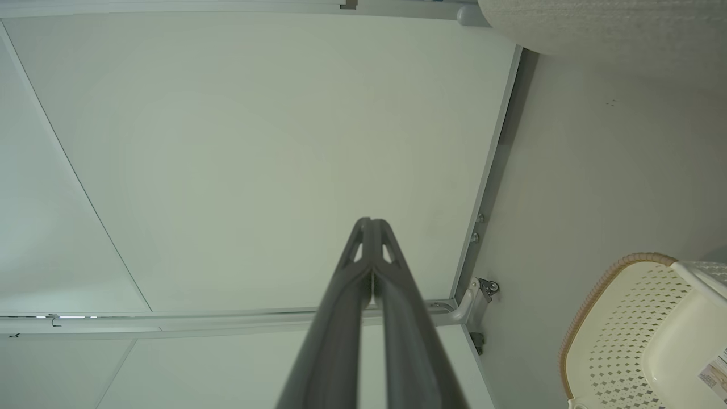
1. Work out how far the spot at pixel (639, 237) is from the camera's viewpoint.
Roughly 0.457 meters from the viewpoint.
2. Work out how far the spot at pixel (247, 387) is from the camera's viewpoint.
Roughly 0.802 meters from the viewpoint.
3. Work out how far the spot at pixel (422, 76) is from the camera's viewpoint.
Roughly 0.680 meters from the viewpoint.
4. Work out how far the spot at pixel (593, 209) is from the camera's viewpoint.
Roughly 0.546 meters from the viewpoint.
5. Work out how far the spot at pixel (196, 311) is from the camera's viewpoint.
Roughly 1.045 meters from the viewpoint.
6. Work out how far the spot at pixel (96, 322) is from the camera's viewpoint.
Roughly 0.983 meters from the viewpoint.
